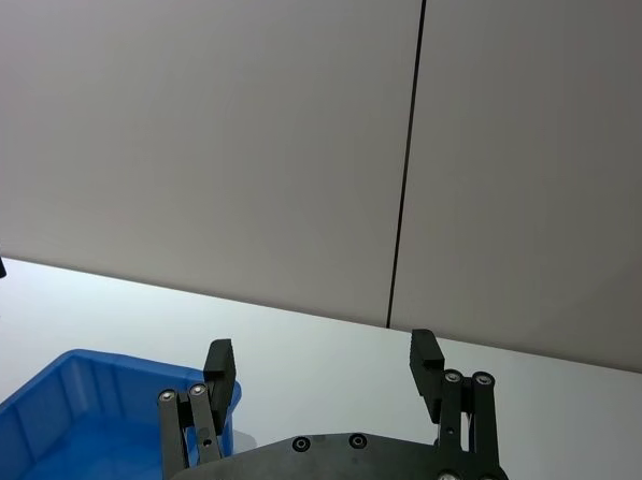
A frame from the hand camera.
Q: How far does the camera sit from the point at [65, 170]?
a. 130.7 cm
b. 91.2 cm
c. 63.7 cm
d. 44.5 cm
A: c
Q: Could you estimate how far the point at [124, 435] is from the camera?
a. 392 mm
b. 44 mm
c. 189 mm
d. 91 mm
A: a
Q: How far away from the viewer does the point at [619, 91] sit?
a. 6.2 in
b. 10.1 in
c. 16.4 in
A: c
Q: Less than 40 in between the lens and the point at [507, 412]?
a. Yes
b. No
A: a
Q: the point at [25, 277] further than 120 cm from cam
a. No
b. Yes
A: a
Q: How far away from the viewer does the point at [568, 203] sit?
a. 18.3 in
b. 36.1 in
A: a
